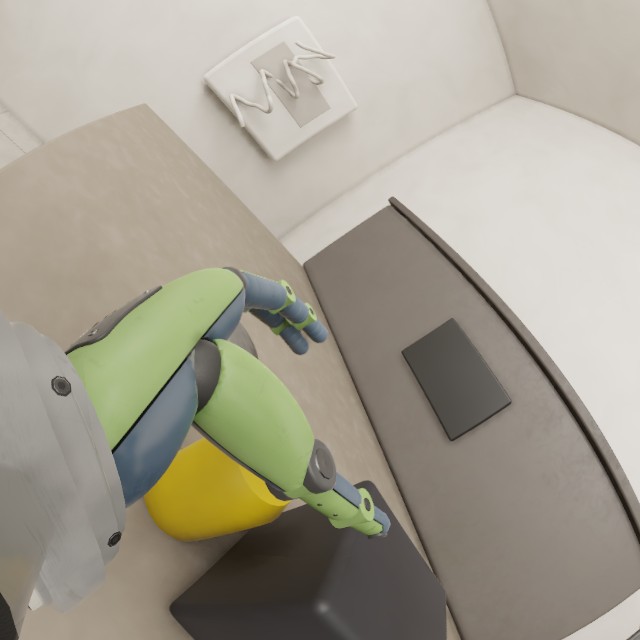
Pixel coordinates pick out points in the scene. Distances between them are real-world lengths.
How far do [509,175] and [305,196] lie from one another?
4.352 ft

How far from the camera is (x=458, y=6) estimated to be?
108.9 centimetres

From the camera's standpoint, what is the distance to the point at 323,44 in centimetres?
124.3

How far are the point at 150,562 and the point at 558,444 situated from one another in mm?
925

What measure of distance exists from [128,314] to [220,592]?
0.723 ft

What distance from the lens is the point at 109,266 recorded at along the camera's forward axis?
334 millimetres

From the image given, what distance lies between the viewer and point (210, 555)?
222 mm

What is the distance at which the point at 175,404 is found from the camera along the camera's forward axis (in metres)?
0.061

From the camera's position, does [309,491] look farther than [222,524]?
No

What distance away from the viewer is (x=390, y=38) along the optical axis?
1.266 metres

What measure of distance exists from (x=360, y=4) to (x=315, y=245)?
162.9cm

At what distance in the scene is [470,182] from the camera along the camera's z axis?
4.795 feet

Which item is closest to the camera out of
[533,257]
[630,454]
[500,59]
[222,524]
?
[222,524]

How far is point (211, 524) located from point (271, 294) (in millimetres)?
185

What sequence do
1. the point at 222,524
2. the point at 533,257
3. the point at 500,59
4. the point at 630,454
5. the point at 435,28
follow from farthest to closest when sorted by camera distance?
the point at 500,59
the point at 435,28
the point at 533,257
the point at 630,454
the point at 222,524

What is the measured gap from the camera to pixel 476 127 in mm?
1676

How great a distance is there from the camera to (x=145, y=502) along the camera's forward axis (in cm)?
20.6

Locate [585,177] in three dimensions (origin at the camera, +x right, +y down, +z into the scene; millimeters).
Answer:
(1422, -763, 1045)

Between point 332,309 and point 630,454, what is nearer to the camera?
point 630,454

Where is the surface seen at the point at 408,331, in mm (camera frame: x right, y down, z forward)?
(318, 41, 1054)

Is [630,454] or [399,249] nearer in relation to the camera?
[630,454]

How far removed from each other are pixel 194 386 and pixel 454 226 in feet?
5.149

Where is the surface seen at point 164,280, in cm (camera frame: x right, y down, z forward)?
(-24.9, -6.3, 43.8)
